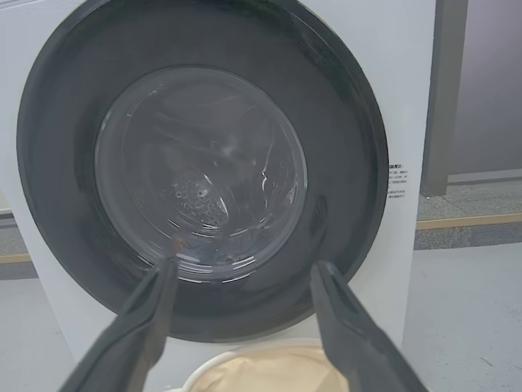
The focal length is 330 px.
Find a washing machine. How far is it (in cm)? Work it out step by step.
Pixel: (201, 118)
Edge pixels: (5, 192), (417, 192)
Size in pixels = 417 - 5 = 412 px
Physical size: about 60.2 cm
Depth = focal length * physical size / size in pixels = 330 * 60.2 / 412 = 48.2 cm
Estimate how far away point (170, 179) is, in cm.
50.8
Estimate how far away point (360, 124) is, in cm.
39.0
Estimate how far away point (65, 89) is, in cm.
41.7
